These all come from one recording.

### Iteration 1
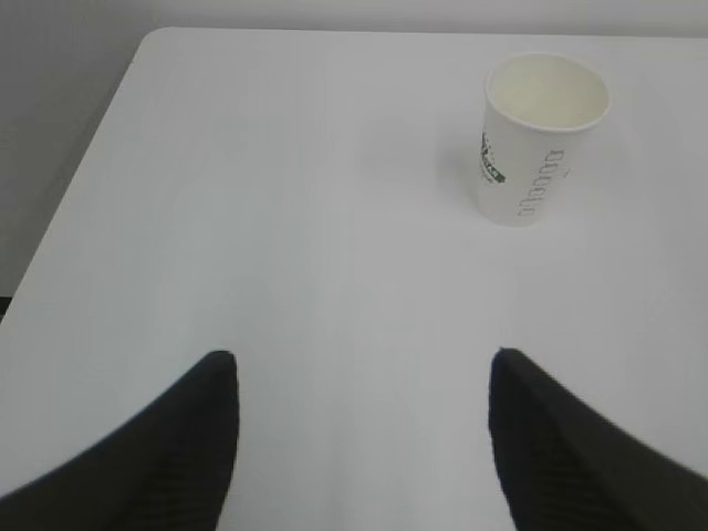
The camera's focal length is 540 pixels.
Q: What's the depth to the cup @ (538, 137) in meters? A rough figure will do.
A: 0.36 m
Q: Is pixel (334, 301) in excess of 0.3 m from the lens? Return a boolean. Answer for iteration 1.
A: true
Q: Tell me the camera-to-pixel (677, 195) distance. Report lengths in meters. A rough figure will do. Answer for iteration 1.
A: 0.48 m

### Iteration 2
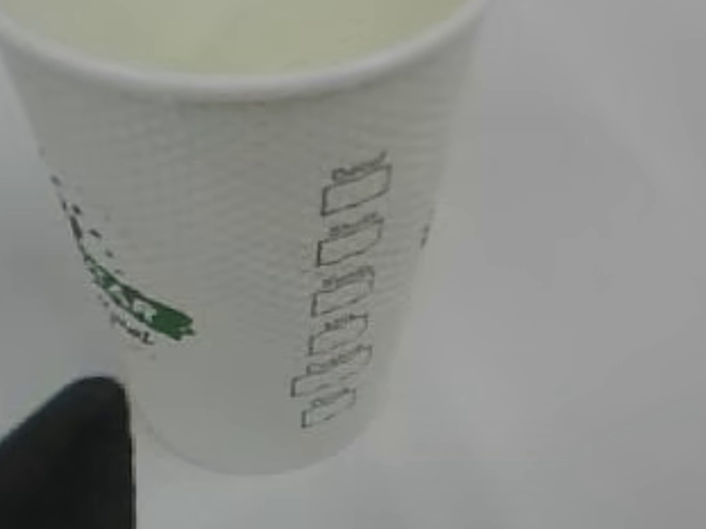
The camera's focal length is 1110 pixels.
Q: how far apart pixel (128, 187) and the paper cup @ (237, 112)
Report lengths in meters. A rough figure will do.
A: 0.03 m

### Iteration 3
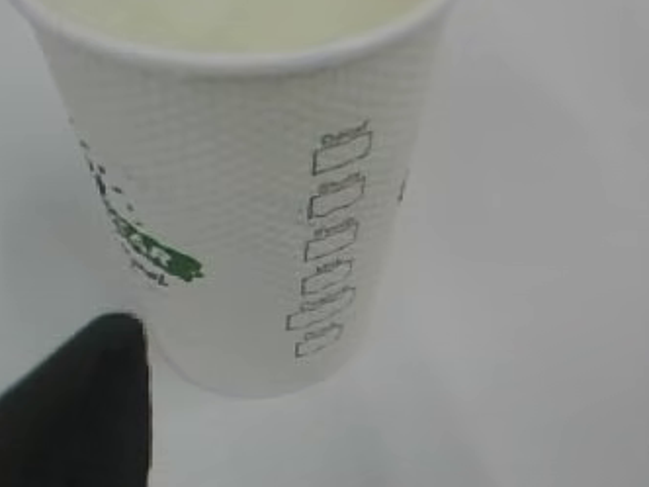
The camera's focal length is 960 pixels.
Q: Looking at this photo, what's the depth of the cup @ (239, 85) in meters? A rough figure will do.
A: 0.15 m

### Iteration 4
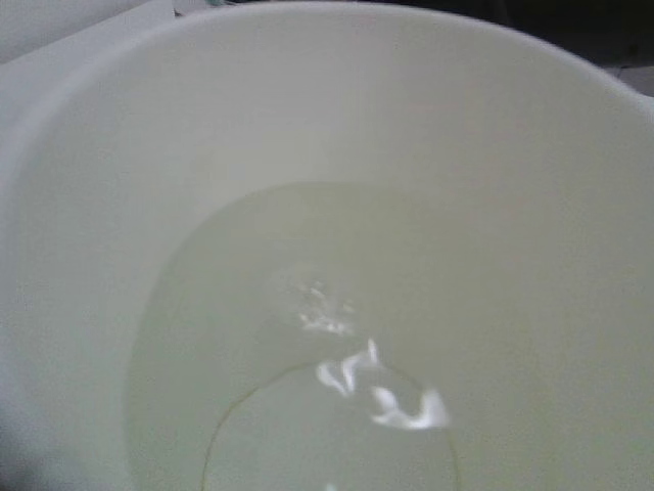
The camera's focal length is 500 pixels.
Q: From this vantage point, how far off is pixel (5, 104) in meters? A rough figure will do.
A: 0.36 m
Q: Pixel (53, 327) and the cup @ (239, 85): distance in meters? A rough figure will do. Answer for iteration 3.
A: 0.13 m
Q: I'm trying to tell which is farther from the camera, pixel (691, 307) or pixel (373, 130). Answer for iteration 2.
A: pixel (691, 307)
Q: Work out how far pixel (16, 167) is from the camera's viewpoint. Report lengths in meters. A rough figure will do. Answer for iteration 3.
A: 0.29 m
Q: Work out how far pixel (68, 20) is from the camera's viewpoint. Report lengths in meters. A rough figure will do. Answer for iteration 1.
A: 0.63 m
